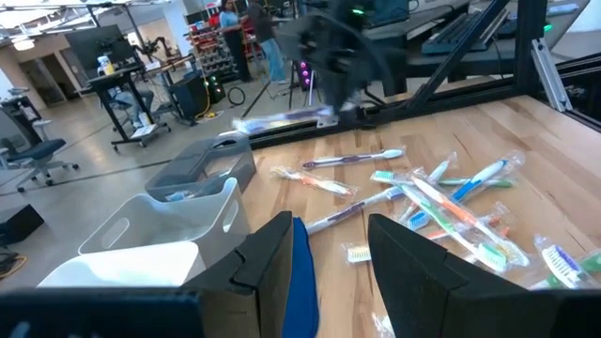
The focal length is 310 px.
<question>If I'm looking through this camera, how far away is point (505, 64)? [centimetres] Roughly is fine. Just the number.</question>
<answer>71</answer>
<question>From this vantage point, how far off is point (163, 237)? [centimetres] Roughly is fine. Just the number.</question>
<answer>51</answer>
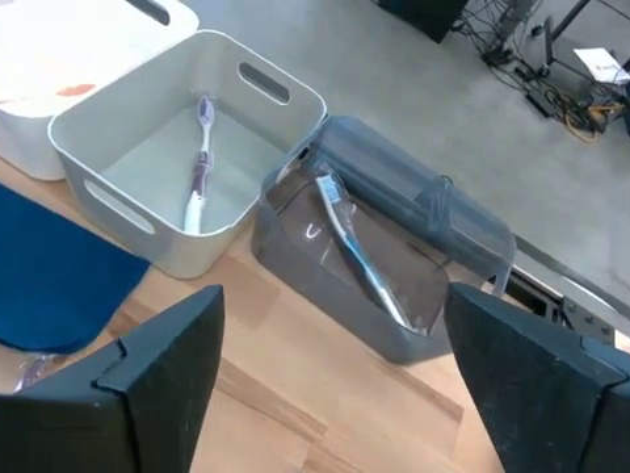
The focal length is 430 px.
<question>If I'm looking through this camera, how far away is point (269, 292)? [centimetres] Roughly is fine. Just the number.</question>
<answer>35</answer>
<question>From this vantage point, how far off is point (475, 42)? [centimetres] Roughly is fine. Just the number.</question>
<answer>274</answer>
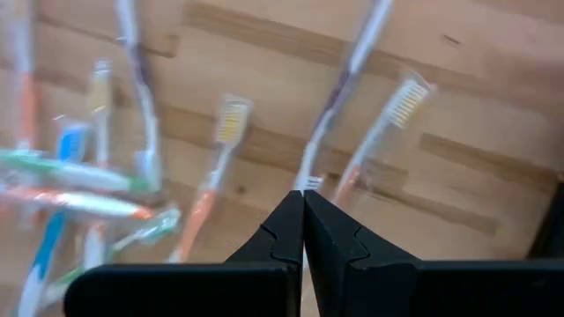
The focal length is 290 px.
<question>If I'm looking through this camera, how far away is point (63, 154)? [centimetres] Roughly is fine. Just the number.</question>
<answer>22</answer>
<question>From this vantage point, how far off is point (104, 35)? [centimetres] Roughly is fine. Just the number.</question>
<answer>21</answer>
